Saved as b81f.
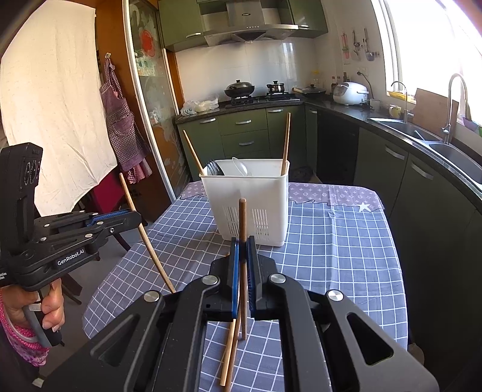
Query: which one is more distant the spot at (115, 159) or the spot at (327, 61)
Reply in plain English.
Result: Between the spot at (115, 159) and the spot at (327, 61), the greater distance from the camera belongs to the spot at (327, 61).
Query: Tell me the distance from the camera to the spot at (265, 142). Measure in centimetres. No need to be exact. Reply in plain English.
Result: The spot at (265, 142) has a depth from the camera of 182 cm.
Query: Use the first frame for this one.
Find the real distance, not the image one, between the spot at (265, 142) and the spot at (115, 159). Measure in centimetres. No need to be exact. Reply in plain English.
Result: The real-world distance between the spot at (265, 142) and the spot at (115, 159) is approximately 139 cm.
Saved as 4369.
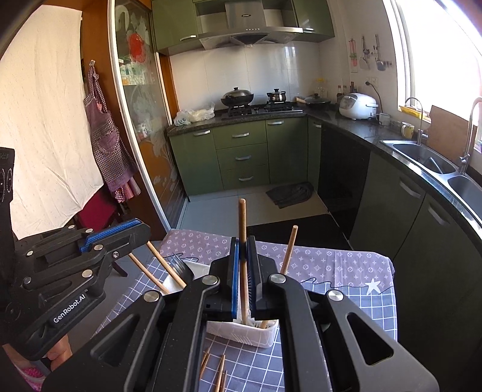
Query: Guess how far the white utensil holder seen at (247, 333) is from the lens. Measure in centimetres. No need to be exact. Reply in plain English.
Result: The white utensil holder seen at (247, 333) is at a depth of 17 cm.
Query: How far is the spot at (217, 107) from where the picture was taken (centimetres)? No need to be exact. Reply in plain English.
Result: The camera depth at the spot at (217, 107) is 189 cm.
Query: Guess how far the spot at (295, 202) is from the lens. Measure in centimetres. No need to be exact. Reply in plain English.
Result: The spot at (295, 202) is at a depth of 171 cm.
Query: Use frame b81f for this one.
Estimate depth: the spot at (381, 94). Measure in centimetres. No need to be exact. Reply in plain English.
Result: Seen from the camera, the spot at (381, 94) lies at a depth of 104 cm.
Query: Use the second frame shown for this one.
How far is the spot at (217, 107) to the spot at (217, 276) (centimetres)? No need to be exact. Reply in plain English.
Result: The actual distance between the spot at (217, 107) and the spot at (217, 276) is close to 211 cm.
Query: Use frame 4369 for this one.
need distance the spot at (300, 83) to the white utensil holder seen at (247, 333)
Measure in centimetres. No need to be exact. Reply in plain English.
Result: Going straight from the spot at (300, 83) to the white utensil holder seen at (247, 333) covers 228 cm.
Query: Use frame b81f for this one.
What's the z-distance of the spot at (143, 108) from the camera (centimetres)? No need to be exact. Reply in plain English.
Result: From the look of it, the spot at (143, 108) is 103 cm from the camera.
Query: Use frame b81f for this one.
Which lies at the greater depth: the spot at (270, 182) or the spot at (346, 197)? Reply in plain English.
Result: As for the spot at (270, 182) and the spot at (346, 197), the farther away is the spot at (346, 197).
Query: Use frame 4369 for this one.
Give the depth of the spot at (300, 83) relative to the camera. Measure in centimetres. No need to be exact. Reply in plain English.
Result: Looking through the camera, the spot at (300, 83) is about 175 cm away.
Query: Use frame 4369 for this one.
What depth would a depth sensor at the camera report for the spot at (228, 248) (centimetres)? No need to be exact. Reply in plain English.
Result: The distance from the camera to the spot at (228, 248) comes out to 45 cm.
